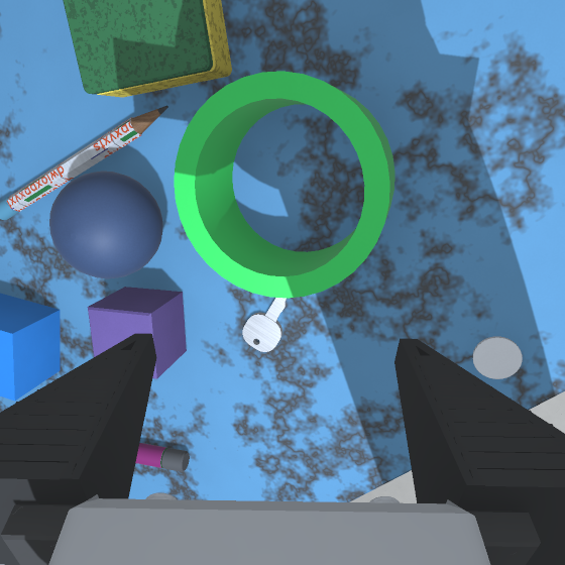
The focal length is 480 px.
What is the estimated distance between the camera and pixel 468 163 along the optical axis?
0.23m

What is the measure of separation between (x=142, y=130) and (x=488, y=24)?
17.5 centimetres

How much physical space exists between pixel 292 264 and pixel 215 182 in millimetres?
56

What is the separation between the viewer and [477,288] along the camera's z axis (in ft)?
0.80

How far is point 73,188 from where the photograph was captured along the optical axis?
236 millimetres

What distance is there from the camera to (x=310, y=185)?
0.826 feet

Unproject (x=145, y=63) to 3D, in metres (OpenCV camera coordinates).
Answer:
(-0.063, -0.102, 0.223)

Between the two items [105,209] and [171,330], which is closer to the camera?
[105,209]

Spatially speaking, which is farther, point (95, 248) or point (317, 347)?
point (317, 347)

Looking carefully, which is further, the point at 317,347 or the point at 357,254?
the point at 317,347

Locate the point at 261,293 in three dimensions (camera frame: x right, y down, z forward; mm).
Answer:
(-10, 5, 224)

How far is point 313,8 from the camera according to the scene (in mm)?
227

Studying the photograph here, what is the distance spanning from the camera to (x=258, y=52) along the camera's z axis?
239mm

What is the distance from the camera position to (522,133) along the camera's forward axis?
0.721ft

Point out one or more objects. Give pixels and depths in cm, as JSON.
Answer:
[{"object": "ball", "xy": [106, 224], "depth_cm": 23.0}, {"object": "block", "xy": [140, 318], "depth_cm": 25.7}, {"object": "pencil", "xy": [79, 162], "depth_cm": 27.2}, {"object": "coin", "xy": [497, 357], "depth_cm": 25.1}, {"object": "key", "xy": [265, 327], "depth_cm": 27.9}]

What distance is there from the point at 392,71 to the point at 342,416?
0.19 metres

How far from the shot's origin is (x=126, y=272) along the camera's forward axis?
0.826 feet
